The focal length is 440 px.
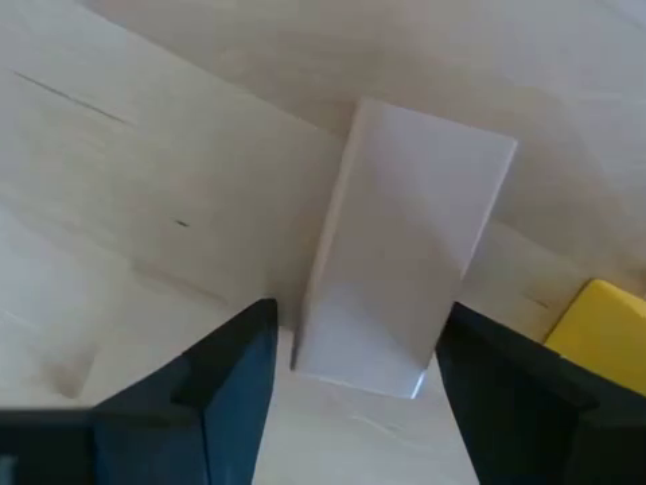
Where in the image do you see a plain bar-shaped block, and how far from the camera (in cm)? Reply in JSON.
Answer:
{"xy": [408, 249], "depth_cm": 8.6}

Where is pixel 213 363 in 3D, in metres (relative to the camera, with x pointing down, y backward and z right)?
(0.019, -0.069, -0.018)

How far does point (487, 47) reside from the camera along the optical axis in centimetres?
8.3

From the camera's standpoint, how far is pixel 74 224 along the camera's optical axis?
97 millimetres

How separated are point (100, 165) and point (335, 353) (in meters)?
0.065

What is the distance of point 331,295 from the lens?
8.9 centimetres

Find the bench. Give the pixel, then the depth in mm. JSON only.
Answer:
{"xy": [66, 202], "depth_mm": 95}

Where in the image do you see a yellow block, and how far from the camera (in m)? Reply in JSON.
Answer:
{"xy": [643, 342], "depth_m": 0.087}

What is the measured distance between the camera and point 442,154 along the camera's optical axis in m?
0.080

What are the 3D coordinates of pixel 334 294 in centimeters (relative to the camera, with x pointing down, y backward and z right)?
(1.1, -8.9, 0.2)

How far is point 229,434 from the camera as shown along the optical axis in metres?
0.065

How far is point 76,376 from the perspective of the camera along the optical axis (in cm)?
11.1

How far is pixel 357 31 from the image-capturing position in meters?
0.082

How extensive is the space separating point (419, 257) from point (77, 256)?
0.077 metres

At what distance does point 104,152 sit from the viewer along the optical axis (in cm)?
9.1

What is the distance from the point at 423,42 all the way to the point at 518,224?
4.3cm

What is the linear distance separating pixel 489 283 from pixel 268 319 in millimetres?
51
